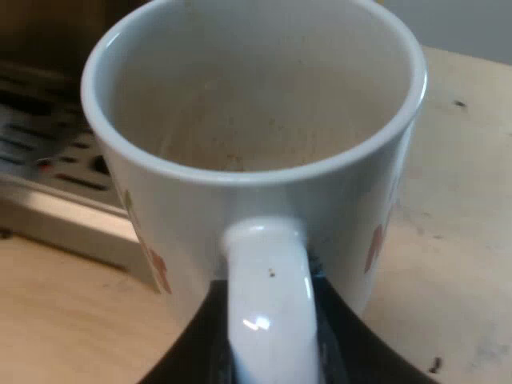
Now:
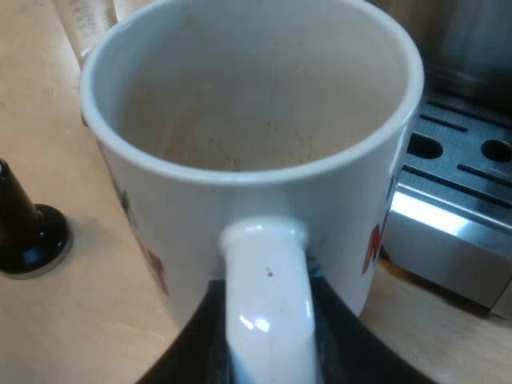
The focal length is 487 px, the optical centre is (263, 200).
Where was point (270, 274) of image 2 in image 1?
moved
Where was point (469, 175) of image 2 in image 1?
hidden
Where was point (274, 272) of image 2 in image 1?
moved
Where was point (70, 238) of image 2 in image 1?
out of view
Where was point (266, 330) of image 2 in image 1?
moved
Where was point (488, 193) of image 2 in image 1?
hidden
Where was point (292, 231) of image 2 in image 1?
moved
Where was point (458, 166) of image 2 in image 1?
hidden
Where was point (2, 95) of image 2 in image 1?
out of view
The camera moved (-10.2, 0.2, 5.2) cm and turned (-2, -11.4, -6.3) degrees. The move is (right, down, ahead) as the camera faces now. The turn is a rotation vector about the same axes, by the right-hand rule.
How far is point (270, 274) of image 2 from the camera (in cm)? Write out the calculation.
In image 1: it moved, so can't triangulate
Depth ~ 9.5 cm
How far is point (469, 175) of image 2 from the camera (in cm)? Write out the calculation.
In image 1: hidden, so can't triangulate
Depth ~ 28.0 cm
